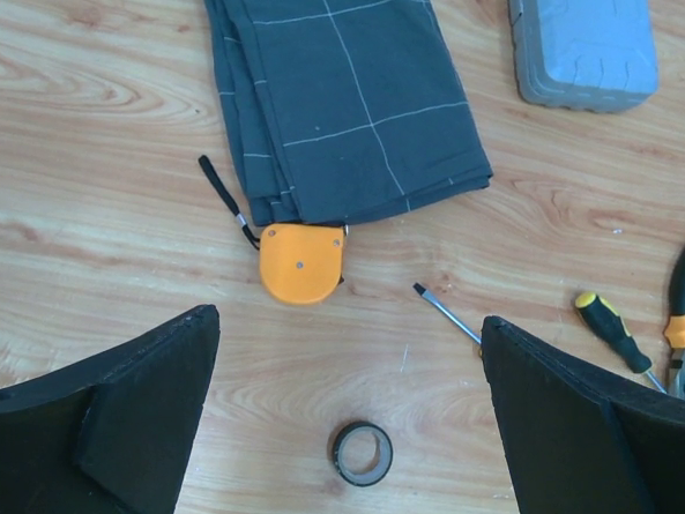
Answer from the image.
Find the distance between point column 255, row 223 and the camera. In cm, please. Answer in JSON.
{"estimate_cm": 33.1}
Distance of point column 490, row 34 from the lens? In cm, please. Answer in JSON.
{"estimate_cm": 41.6}
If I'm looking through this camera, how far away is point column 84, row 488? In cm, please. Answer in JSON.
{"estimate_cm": 7.6}
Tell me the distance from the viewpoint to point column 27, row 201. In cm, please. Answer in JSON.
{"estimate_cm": 30.7}
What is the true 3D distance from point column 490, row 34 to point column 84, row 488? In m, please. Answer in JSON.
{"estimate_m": 0.457}
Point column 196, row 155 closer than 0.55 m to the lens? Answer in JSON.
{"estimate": true}
